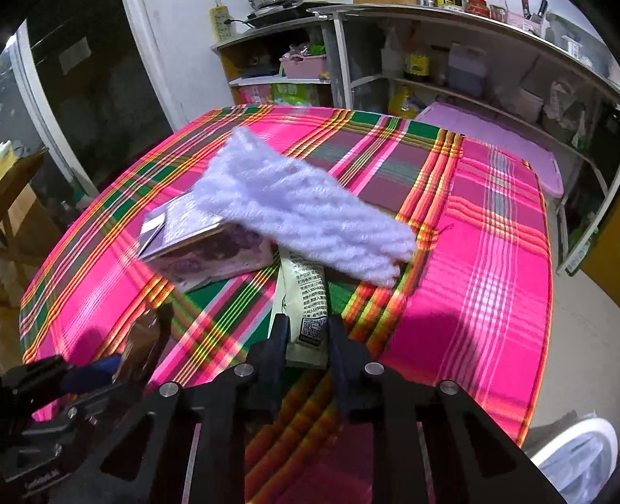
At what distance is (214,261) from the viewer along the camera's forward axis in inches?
5.43

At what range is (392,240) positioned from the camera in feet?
0.376

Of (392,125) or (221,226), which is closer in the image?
(221,226)

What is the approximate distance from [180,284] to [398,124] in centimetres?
28.8

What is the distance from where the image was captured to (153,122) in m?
2.178

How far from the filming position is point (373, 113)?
28.4 cm

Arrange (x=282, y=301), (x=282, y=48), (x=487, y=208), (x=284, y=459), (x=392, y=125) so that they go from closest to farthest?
1. (x=284, y=459)
2. (x=282, y=301)
3. (x=487, y=208)
4. (x=392, y=125)
5. (x=282, y=48)

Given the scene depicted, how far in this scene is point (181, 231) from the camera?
117mm

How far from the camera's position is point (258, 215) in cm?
10.0

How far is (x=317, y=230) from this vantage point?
0.354ft

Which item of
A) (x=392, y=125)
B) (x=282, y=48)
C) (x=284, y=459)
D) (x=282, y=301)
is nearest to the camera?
(x=284, y=459)

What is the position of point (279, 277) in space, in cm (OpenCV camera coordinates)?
(-1.7, 1.5, 13.9)

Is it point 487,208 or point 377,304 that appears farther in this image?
point 487,208

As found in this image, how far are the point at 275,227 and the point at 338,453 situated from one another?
0.357 feet

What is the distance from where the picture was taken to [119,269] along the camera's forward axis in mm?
186

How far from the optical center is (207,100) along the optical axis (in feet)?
3.493

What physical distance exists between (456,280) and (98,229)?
1.301 ft

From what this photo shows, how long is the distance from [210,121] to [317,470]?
0.509 metres

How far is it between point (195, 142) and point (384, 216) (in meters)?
0.347

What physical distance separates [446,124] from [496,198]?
0.662 meters

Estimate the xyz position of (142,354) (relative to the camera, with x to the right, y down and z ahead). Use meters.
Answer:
(-0.103, 0.062, 0.117)

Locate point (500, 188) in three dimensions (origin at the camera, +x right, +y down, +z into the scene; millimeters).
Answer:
(177, -60, 173)

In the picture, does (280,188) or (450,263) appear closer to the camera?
(280,188)
